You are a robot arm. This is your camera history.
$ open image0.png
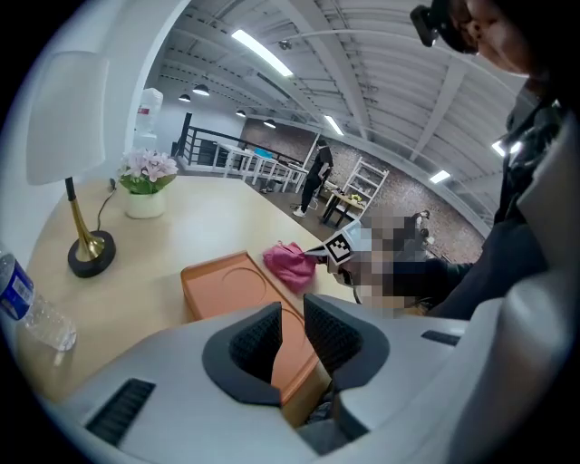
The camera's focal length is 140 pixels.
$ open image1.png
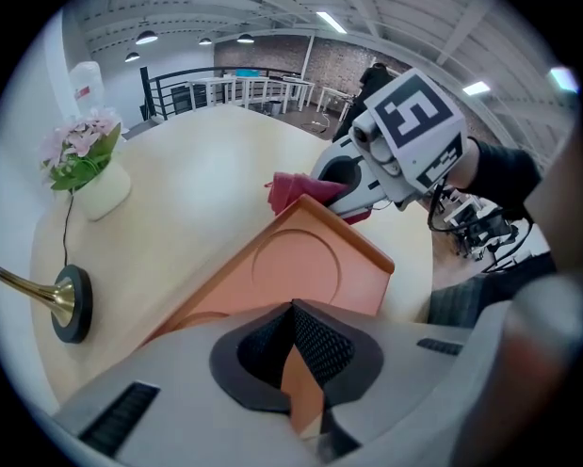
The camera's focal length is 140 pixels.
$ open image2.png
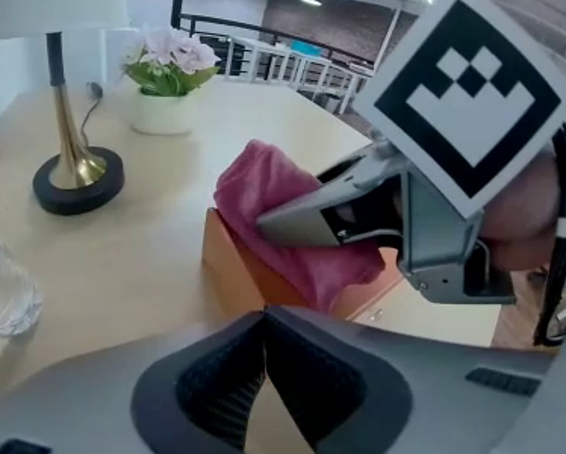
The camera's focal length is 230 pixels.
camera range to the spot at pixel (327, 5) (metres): 4.10
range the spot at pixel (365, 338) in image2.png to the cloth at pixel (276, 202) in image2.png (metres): 0.12
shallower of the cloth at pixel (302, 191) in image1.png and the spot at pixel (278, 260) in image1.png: spot at pixel (278, 260) in image1.png
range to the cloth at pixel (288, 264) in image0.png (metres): 0.38
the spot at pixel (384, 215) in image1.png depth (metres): 0.31
